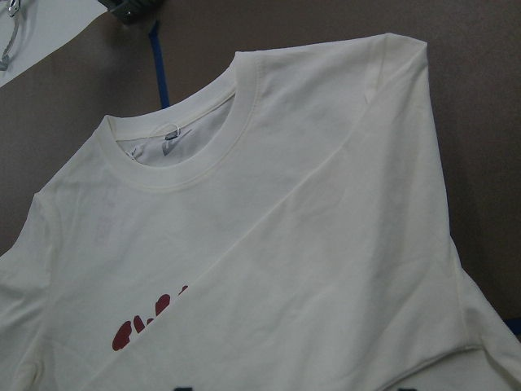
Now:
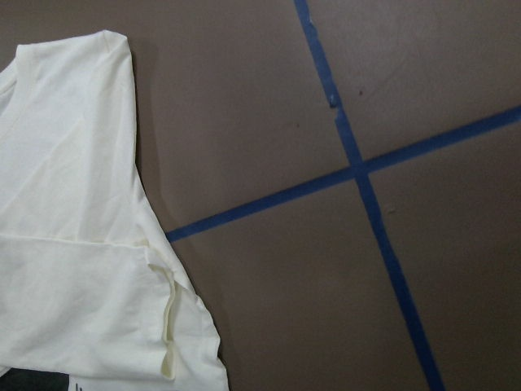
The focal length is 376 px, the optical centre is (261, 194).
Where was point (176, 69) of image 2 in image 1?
[510, 88]
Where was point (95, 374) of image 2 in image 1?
out of view
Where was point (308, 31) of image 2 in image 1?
out of view
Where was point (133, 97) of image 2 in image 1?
[436, 125]
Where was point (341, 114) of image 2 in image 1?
out of view
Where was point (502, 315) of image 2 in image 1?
out of view
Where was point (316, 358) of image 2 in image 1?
out of view
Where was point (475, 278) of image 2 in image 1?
out of view
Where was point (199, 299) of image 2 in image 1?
out of view
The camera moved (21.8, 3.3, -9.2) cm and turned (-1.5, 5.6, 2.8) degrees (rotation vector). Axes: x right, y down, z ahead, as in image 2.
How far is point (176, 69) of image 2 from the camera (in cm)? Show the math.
Same point in image 1: (510, 88)
Lens distortion: small
Corrected for the turn = (510, 88) rotated by (1.5, -5.6, -2.8) degrees = (457, 73)
Parallax in x = 457 − 176 = 281 px
Pixels from centre = 457 − 261 = 196 px
Depth = (focal length × move right − pixels from centre × move ahead) ÷ parallax = (376 × 21.8 − 196 × (-9.2)) ÷ 281 = (8196.8 − (-1803.2)) ÷ 281 = 10000 ÷ 281 = 35.6 cm
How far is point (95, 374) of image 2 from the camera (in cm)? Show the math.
Same point in image 1: out of view, so can't triangulate
Estimated depth ≈ 34.0 cm
